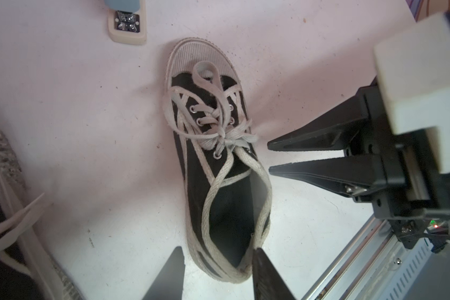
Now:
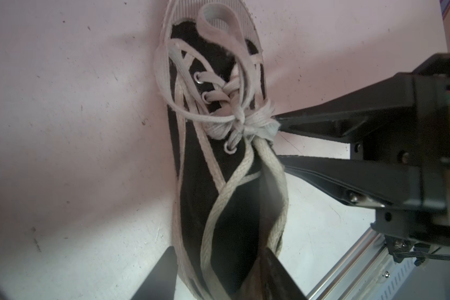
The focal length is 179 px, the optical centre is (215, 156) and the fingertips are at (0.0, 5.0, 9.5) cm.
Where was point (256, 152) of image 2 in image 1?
[237, 157]
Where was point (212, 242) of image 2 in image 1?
[209, 220]
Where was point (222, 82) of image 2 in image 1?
[211, 110]
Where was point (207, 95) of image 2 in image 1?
[200, 120]
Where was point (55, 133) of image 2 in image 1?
[99, 161]
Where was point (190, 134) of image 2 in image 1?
[190, 148]
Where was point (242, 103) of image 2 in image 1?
[222, 125]
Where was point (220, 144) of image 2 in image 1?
[210, 152]
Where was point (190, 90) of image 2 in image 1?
[188, 119]
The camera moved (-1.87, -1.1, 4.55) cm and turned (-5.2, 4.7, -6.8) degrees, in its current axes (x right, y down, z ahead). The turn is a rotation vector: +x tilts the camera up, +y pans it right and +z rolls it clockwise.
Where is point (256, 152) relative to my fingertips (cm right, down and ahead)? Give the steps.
Same point in image 1: (237, 157)
Lens distortion: small
Corrected for the turn = (237, 157) rotated by (5.2, -4.7, 6.8) degrees = (223, 143)
Disparity in x = 223 − 256 = -33 px
Pixels from centre = 223 − 215 = 8 px
Depth = (focal length × move right − pixels from centre × move ahead) / disparity = (179 × (-1.87) − 8 × 4.55) / (-33) = (-334.73 − 36.4) / (-33) = -371.13 / (-33) = 11.2 cm
Right of the camera = (x − centre x) × depth / focal length = (256 − 215) × 11.2 / 179 = 2.6 cm
Down from the camera = (y − centre y) × depth / focal length = (152 − 156) × 11.2 / 179 = -0.3 cm
Offset = (right, down, depth) − fingertips = (2.6, -0.3, 11.2) − (0.0, 5.0, 9.5) = (2.6, -5.3, 1.7) cm
Between the fingers? no
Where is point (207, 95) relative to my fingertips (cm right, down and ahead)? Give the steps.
Same point in image 1: (200, 120)
Lens distortion: small
Corrected for the turn = (200, 120) rotated by (5.2, -4.7, 6.8) degrees = (190, 100)
Disparity in x = 190 − 207 = -17 px
Pixels from centre = 190 − 215 = -25 px
Depth = (focal length × move right − pixels from centre × move ahead) / disparity = (179 × (-1.87) − (-25) × 4.55) / (-17) = (-334.73 − (-113.75)) / (-17) = -220.98 / (-17) = 13.0 cm
Right of the camera ≈ -0.6 cm
Down from the camera ≈ -4.2 cm
Offset = (right, down, depth) − fingertips = (-0.6, -4.2, 13.0) − (0.0, 5.0, 9.5) = (-0.6, -9.2, 3.5) cm
Between the fingers? no
